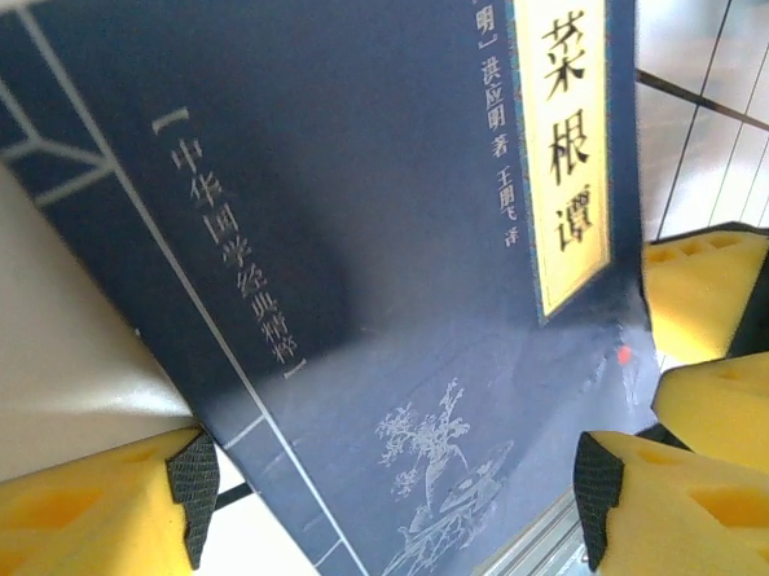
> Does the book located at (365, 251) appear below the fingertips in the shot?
No.
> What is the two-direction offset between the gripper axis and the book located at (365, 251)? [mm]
Move 5 millimetres to the left and 33 millimetres up.
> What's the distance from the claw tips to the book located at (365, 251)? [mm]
About 38 millimetres straight-line.
